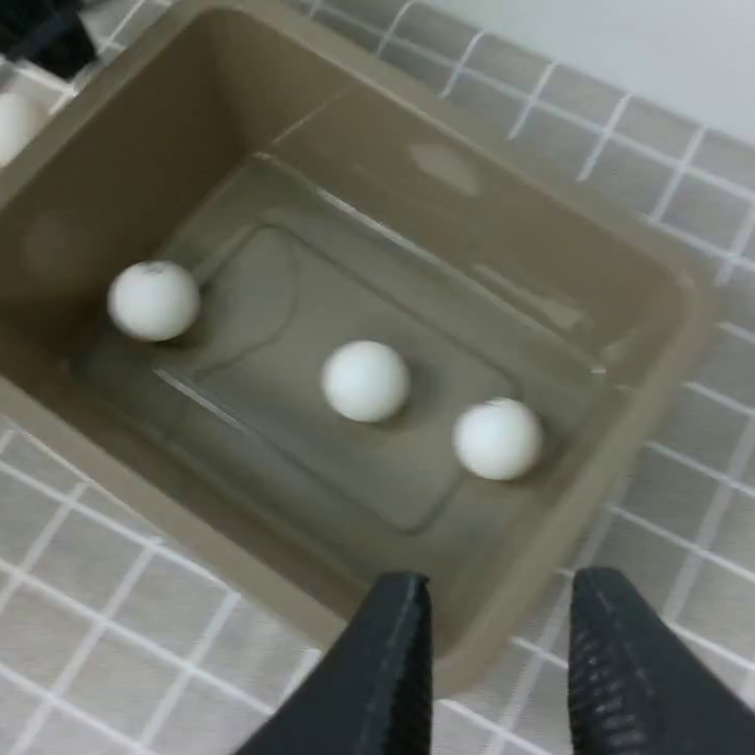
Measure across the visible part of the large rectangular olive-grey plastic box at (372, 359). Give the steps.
Real size ≈ 30.4 cm
Edge pixels: (40, 135), (598, 511)
Apparent size = √((598 - 40)² + (511 - 135)²) = 673 px
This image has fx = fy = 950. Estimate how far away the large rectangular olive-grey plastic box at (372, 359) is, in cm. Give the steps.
Depth = focal length · real size / apparent size = 950 · 30.4 / 673 = 42.9 cm
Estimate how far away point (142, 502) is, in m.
0.386
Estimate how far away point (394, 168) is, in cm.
48.7
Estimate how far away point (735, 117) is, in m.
0.548
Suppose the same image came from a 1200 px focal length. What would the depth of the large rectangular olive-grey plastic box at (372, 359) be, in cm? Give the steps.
Depth = focal length · real size / apparent size = 1200 · 30.4 / 673 = 54.2 cm
